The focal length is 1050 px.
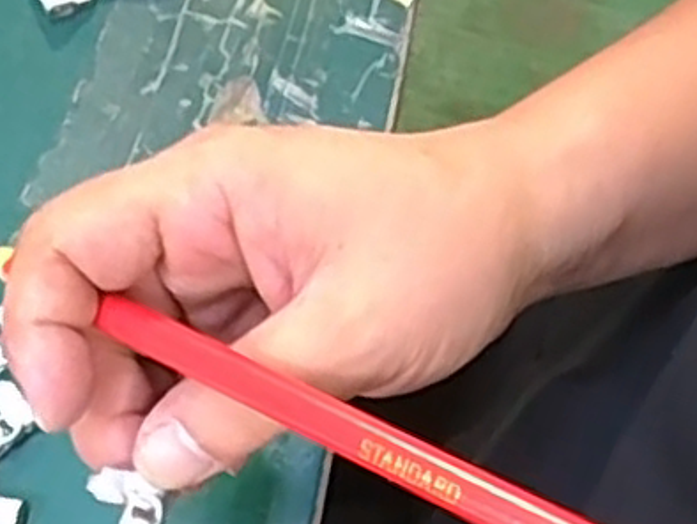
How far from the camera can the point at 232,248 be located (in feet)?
0.718

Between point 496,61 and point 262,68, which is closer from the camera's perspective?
point 262,68

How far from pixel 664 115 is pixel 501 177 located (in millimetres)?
52

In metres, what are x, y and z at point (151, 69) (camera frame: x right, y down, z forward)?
(-0.062, -0.061, 0.337)

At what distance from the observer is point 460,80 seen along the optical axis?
114.5 centimetres

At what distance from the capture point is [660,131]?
9.79 inches

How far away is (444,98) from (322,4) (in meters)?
0.817

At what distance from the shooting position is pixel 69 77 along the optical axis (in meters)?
0.337

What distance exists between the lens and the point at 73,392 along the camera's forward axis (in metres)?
0.214

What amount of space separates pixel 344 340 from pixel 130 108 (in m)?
0.157

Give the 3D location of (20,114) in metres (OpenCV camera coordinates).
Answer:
(-0.102, -0.046, 0.334)

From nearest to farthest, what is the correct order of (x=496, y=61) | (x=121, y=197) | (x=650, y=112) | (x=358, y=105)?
(x=121, y=197) < (x=650, y=112) < (x=358, y=105) < (x=496, y=61)

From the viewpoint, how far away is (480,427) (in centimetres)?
34.2

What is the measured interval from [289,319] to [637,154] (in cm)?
9.3

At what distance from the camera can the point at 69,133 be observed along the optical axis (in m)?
0.329

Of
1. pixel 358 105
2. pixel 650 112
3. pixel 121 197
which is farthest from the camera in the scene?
pixel 358 105

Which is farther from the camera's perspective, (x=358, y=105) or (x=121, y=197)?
(x=358, y=105)

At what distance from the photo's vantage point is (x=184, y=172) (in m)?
0.214

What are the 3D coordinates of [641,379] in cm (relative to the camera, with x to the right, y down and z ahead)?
(7.5, 3.0, 26.7)

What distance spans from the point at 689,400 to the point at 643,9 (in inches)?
40.42

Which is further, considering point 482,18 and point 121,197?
point 482,18

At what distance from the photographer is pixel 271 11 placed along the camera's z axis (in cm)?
34.0
